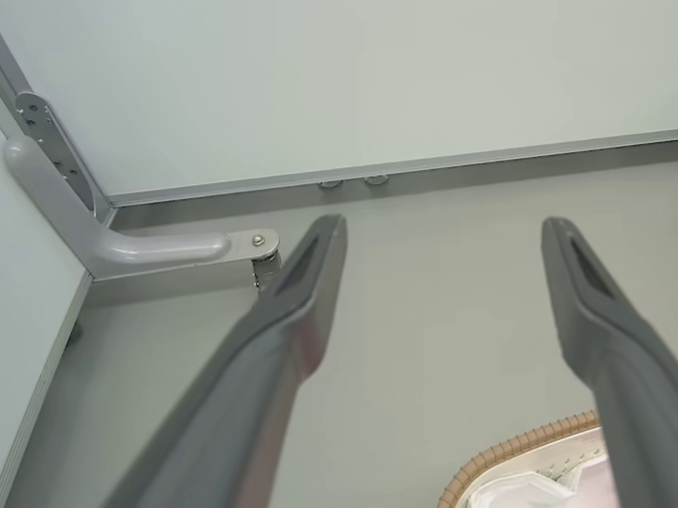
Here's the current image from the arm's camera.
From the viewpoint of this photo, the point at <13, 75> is 56.5 centimetres away.
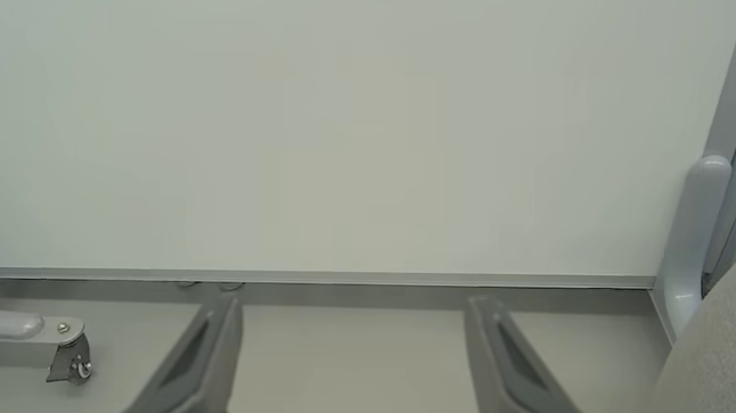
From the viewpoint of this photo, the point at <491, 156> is 61.7 centimetres away.
